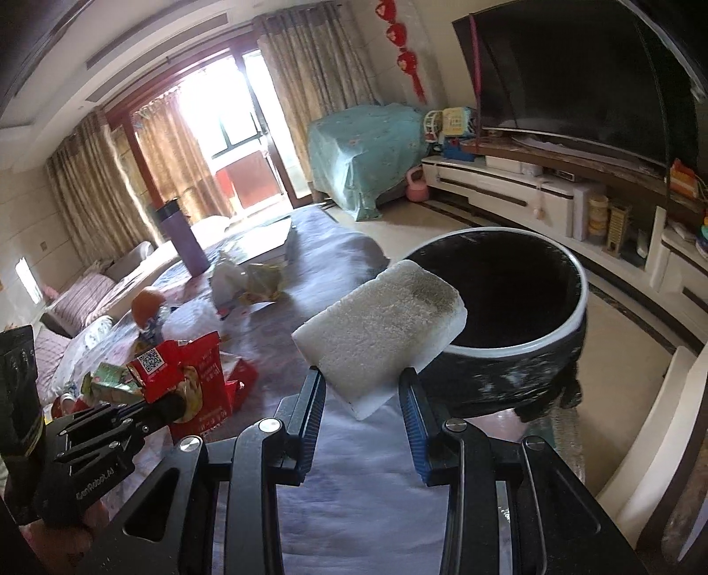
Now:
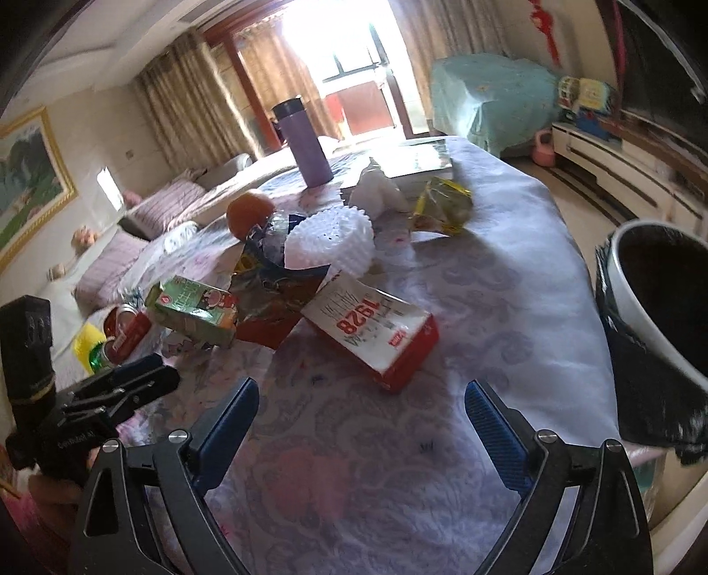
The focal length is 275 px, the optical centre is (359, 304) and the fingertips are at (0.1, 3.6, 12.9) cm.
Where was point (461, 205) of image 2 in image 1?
[279, 278]
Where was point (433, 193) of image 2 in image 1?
[257, 274]
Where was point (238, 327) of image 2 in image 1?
[145, 391]
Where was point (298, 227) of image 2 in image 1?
[169, 318]
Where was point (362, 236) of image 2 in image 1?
[207, 317]
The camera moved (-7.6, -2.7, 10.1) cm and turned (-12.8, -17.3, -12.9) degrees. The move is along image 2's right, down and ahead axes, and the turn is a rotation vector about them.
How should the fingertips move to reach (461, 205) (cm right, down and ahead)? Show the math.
In image 1: (279, 278)
Lens distortion: too large to triangulate
Estimated depth ~ 21.5 cm
Right of the camera ~ 8.8 cm
Down from the camera ~ -8.6 cm
Offset = (right, down, depth) - fingertips = (8.8, -8.6, 21.5) - (0.1, 3.6, 12.9) = (8.7, -12.2, 8.6) cm
Between the fingers? no
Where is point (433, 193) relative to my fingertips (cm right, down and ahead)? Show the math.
In image 1: (257, 274)
Lens distortion: too large to triangulate
Estimated depth ~ 21.2 cm
Right of the camera ~ 6.3 cm
Down from the camera ~ -9.4 cm
Offset = (right, down, depth) - fingertips = (6.3, -9.4, 21.2) - (0.1, 3.6, 12.9) = (6.2, -13.0, 8.3) cm
Between the fingers? no
